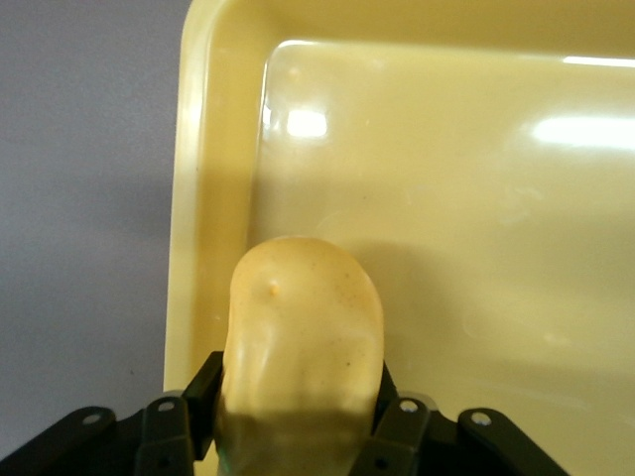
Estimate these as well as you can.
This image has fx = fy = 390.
Q: As seen in the photo, which lies farther from the camera: the spot at pixel (x=244, y=157) or the potato seen at (x=303, y=346)?
A: the spot at pixel (x=244, y=157)
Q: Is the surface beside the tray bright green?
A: No, it's grey.
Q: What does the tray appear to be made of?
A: The tray looks like it is made of smooth, shiny plastic.
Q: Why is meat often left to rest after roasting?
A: Resting helps the meat hold on to its juices when it is sliced.
Q: If you measured straight from the potato seen at (x=303, y=346) to the spot at pixel (x=534, y=296) with a ruler, what would you get (cm)?
A: 11.7 cm
Q: Quick one: depth of the spot at pixel (x=193, y=380) (cm)?
A: 13.3 cm
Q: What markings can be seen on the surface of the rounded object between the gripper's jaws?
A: Small dark specks
